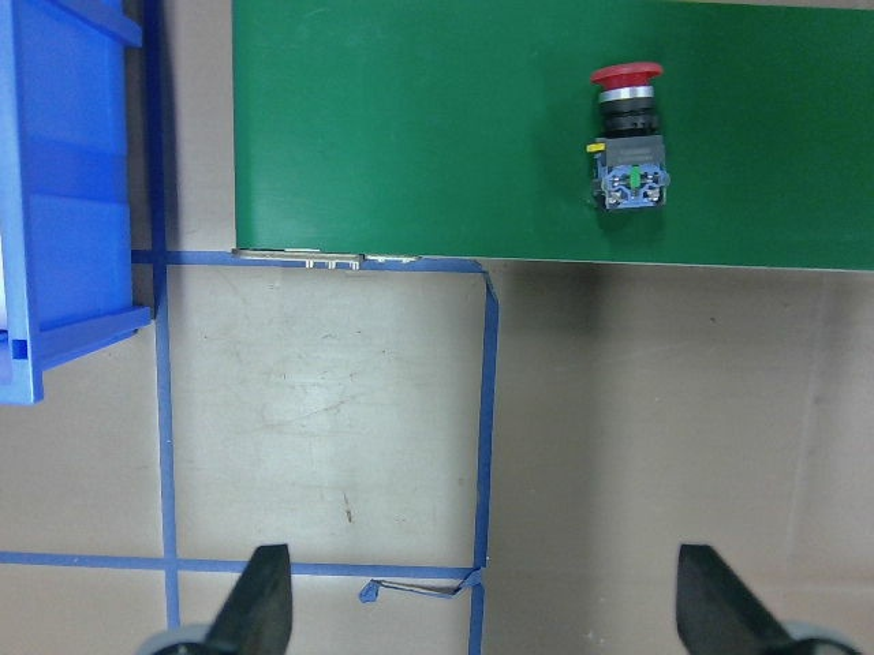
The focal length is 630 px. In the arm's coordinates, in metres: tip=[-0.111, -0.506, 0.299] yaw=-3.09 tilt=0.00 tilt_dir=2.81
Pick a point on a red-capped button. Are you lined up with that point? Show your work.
Red-capped button: pixel (623, 75)
Where the gripper would land: (459, 360)
Offset right in the picture ≈ 0.092 m
Offset up in the picture ≈ 0.174 m
Picture right, in the arm's axes = (cos(yaw), sin(yaw)) = (cos(-3.09), sin(-3.09)) = (-0.999, -0.052)
Picture up, in the arm's axes = (-sin(yaw), cos(yaw)) = (0.052, -0.999)
Move = offset right · picture right + offset up · picture up = 0.092 · (-0.999, -0.052) + 0.174 · (0.052, -0.999) = (-0.083, -0.179) m
Target = tip + move = (-0.111, -0.506) + (-0.083, -0.179) = (-0.194, -0.685) m
Distance to move = √((-0.083)² + (-0.179)²) = 0.197 m
Lined up (within 0.02 m)? 0.197 ≥ 0.02, so no
